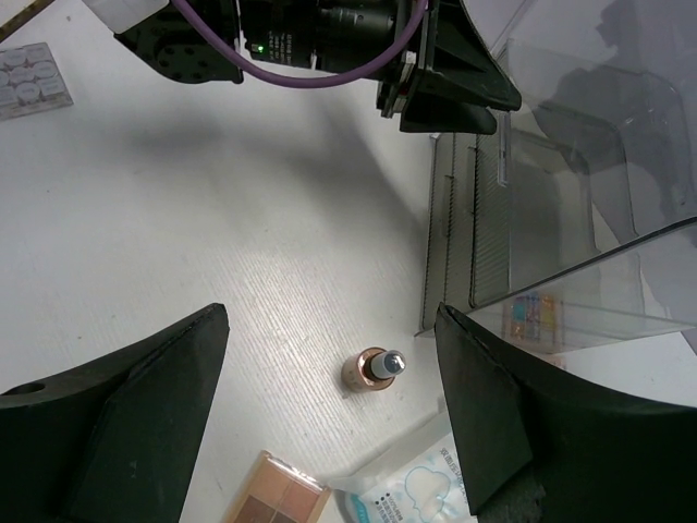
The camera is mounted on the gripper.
Question: Can you tell me which is farther away, the surface at (501, 392) or the white-and-light-blue packet located at (419, 494)? Use a full sentence.
Answer: From the camera's viewpoint, the farther of the surface at (501, 392) and the white-and-light-blue packet located at (419, 494) is the white-and-light-blue packet located at (419, 494).

Question: Can you tell me which is farther away, the peach palette located at (285, 498) or the surface at (118, 89)? Use a full sentence.
Answer: Of the peach palette located at (285, 498) and the surface at (118, 89), the one with the larger depth is the surface at (118, 89).

Question: Distance of the surface at (285, 392) from the lens? Round it. Use a full sentence.
Answer: From where the picture was taken, the surface at (285, 392) is about 39 centimeters away.

Question: Which has the larger depth value, the surface at (352, 109) or the surface at (259, 240)? Use a full sentence.
Answer: Depth comparison of the surface at (352, 109) and the surface at (259, 240): the farther is the surface at (352, 109).

Question: what depth is the surface at (13, 301) at
Round it. Use a full sentence.
Answer: The surface at (13, 301) lies at roughly 36 centimeters from the camera.

